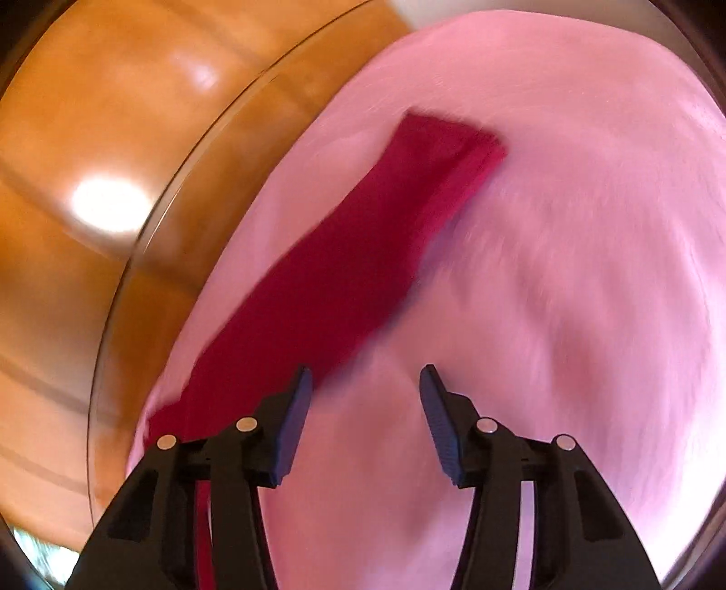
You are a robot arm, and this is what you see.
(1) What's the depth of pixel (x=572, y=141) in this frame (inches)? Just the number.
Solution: 5.3
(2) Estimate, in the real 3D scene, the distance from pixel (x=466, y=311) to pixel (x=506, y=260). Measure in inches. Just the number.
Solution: 1.5
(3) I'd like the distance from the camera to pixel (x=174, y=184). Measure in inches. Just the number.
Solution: 13.9
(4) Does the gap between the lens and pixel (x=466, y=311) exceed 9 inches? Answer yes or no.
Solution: no
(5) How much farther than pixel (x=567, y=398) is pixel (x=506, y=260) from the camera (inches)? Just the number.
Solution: 1.7
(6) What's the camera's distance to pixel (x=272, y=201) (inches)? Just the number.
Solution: 14.1
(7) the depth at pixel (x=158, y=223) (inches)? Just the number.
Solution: 14.3
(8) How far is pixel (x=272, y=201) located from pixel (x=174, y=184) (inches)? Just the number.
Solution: 7.5
